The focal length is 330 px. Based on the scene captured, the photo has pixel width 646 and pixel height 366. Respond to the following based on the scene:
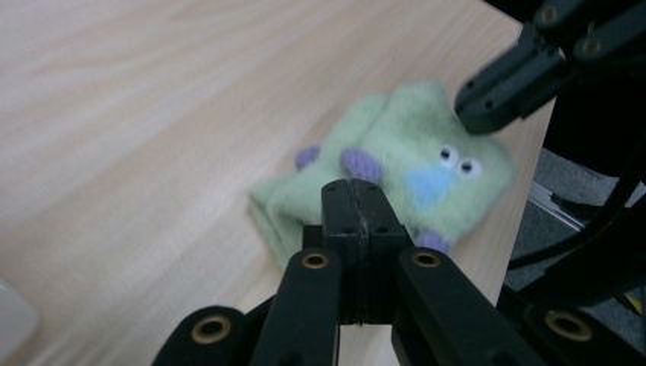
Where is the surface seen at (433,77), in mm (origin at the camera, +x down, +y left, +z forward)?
(-82, -85, 255)

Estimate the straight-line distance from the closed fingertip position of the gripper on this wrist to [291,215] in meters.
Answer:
0.031

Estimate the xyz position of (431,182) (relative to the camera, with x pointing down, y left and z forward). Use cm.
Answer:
(0.0, -4.7, 14.2)

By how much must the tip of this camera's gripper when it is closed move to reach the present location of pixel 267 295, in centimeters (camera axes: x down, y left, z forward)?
(4.0, 3.3, 2.7)

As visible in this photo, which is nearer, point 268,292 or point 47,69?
point 268,292

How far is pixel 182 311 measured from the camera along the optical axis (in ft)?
0.424

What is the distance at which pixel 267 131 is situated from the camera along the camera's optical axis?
18.6cm

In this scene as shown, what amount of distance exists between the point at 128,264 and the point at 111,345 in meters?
0.030

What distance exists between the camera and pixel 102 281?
0.419 feet

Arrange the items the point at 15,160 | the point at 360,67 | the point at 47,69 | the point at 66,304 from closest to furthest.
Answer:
the point at 66,304 → the point at 15,160 → the point at 47,69 → the point at 360,67

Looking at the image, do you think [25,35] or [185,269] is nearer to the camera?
[185,269]

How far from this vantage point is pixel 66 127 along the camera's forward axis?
0.157 meters

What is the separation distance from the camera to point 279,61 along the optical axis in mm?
219

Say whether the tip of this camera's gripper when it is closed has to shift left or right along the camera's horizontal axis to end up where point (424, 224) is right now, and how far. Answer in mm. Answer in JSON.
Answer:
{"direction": "right", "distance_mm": 31}

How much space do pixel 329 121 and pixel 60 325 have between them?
0.517ft

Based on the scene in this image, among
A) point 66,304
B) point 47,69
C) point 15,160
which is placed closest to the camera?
point 66,304

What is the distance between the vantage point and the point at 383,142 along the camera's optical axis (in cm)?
14.7

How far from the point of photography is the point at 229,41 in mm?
217

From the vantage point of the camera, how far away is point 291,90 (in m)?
0.208

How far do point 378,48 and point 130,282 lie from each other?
0.226 metres

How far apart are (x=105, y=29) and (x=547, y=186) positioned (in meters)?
1.238

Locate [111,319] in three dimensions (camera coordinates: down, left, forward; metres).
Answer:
(0.051, 0.079, 0.122)

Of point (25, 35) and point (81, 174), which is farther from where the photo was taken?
point (25, 35)

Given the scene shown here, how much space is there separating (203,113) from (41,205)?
0.272ft

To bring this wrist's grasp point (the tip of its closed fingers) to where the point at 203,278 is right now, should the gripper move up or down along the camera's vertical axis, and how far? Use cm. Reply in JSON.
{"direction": "down", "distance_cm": 3.2}

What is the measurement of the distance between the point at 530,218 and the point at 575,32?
1.040m

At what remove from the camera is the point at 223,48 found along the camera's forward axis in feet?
0.698
